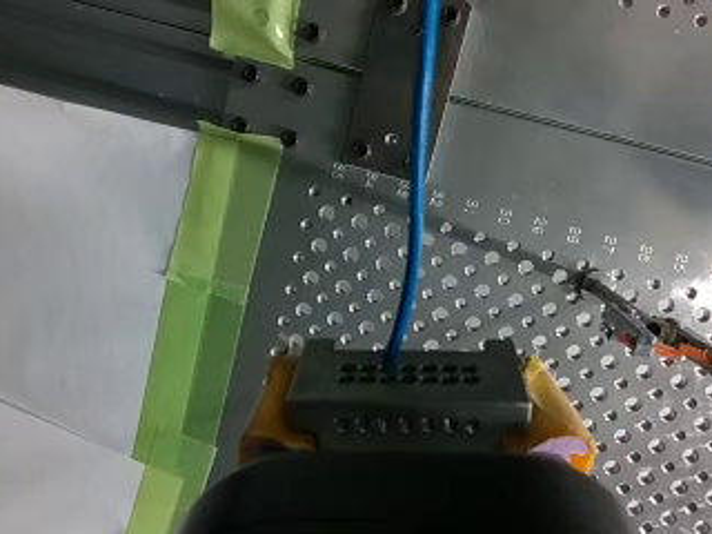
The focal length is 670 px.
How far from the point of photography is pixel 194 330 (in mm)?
417

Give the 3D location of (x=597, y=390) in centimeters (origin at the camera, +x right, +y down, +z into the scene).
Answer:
(14.1, 7.2, 38.2)

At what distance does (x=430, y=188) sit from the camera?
38.3 cm

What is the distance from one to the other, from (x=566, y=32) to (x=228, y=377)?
0.28 meters

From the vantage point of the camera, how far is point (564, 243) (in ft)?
1.23

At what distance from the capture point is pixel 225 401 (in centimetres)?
41.9

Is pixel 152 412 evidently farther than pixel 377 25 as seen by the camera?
Yes

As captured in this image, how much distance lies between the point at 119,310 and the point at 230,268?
3.04 inches

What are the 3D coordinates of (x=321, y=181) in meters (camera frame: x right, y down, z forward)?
(-0.020, -0.050, 0.393)

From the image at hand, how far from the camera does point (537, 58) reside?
365mm

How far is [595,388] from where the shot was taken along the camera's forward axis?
38.2cm

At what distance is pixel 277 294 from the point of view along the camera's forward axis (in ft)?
1.33

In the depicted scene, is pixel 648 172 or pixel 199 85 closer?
pixel 648 172

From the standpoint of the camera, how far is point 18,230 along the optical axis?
43.3 centimetres

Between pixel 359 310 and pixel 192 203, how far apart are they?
0.388 feet

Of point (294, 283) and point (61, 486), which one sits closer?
point (294, 283)

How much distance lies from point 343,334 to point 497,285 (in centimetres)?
9.6

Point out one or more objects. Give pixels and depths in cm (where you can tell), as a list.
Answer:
- orange-tipped clip [673,337]
- table [704,134]: 35.5 cm
- connector [410,392]
